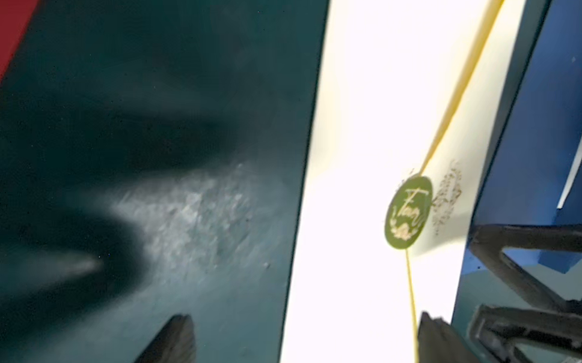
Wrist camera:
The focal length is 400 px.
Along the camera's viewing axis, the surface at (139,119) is 3.6 inches out.
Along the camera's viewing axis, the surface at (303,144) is 4.9 inches out.
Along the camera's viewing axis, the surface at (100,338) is 4.3 inches out.
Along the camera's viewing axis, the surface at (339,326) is 6.7 inches out.
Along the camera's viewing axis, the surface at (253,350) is 5.7 inches out.
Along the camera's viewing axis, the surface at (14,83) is 3.0 inches out.
